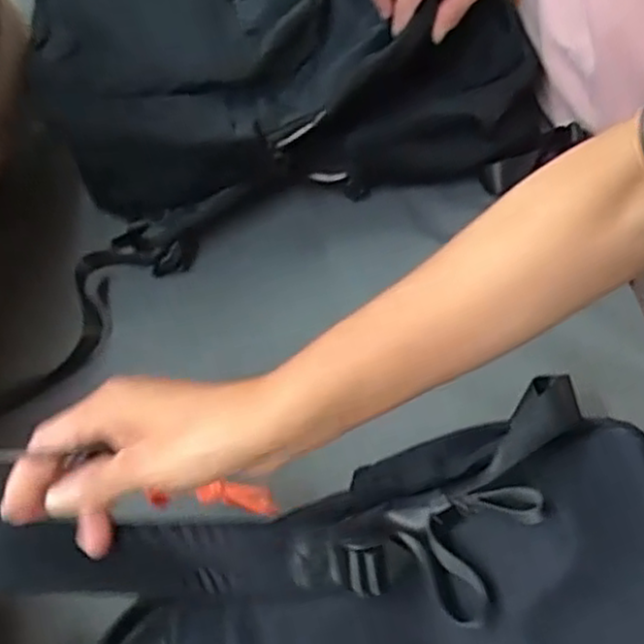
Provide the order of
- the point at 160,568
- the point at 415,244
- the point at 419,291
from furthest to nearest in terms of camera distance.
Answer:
the point at 415,244
the point at 160,568
the point at 419,291

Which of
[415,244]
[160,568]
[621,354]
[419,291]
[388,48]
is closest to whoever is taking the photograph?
[419,291]

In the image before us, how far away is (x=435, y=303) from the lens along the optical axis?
0.329 metres

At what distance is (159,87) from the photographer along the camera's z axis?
653mm

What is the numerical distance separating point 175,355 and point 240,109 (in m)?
0.222

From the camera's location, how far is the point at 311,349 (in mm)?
339

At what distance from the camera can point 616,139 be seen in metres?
0.331

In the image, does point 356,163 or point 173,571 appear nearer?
point 173,571

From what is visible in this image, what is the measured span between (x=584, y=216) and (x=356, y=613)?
24.2 cm

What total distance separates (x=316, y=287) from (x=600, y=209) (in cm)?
41.0

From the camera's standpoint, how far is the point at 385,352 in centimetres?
33.1

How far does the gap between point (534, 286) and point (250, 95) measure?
0.404 m

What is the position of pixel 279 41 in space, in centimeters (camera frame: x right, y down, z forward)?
(-3.3, -23.9, 68.0)

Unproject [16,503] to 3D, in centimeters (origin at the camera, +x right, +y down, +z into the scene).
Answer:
(-14.5, 8.8, 35.7)

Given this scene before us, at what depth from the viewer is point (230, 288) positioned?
68.5 cm

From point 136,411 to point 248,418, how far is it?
51 millimetres

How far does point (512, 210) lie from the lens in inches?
13.02

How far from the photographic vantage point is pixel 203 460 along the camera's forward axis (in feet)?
1.063

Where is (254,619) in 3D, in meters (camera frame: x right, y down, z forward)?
(-0.038, 0.167, 0.396)

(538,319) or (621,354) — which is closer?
(538,319)

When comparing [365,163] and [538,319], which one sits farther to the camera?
[365,163]

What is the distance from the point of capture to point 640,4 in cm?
62.7

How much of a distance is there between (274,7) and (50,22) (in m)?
0.185
